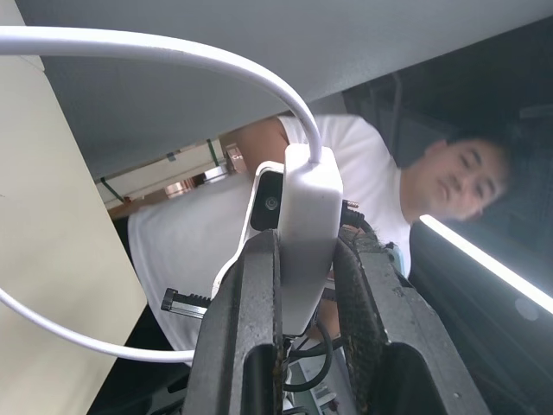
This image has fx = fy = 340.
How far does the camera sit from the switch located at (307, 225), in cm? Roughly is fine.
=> 9 centimeters from the camera.
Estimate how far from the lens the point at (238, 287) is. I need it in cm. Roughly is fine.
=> 7 centimeters, roughly.
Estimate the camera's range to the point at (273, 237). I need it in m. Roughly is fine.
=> Around 0.09 meters.
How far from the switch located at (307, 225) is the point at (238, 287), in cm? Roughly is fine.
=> approx 3 centimeters
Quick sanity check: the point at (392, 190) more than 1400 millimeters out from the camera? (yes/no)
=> No
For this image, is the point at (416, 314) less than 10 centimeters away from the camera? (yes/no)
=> Yes
